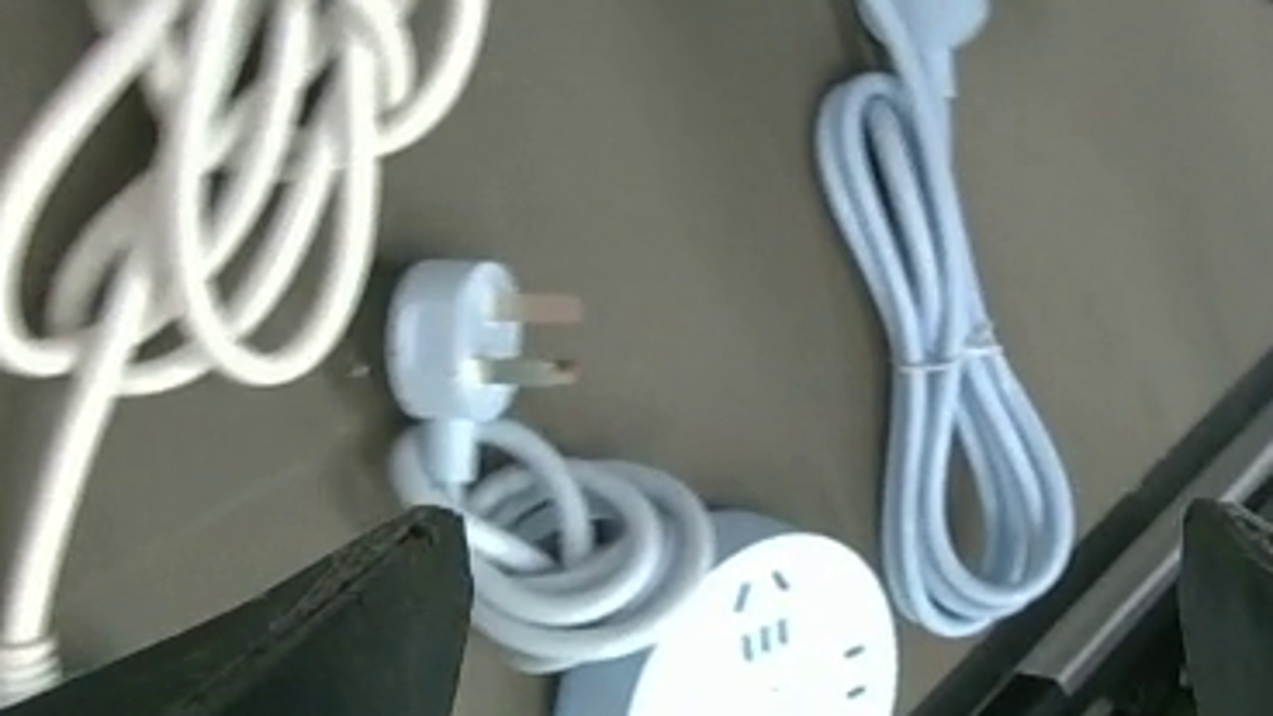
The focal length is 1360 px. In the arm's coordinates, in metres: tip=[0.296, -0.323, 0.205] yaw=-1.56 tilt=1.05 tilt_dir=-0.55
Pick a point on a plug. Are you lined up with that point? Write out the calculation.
Plug: at (458, 361)
Spot straight below the gripper: (229, 425)
Error right in the image: about 0.039 m
Error up in the image: about 0.014 m
Image right, in the arm's axes = (cos(yaw), sin(yaw)) = (cos(-1.56), sin(-1.56)) = (0.011, -1.000)
Image up, in the arm's axes = (-sin(yaw), cos(yaw)) = (1.000, 0.011)
Move = error right * image right + error up * image up = 0.039 * (0.011, -1.000) + 0.014 * (1.000, 0.011) = (0.014, -0.039) m
Target = tip + move = (0.296, -0.323) + (0.014, -0.039) = (0.310, -0.362) m
Distance to move = sqrt(0.014^2 + (-0.039)^2) = 0.041 m
Lined up (within 0.02 m)? 0.041 >= 0.02, so no
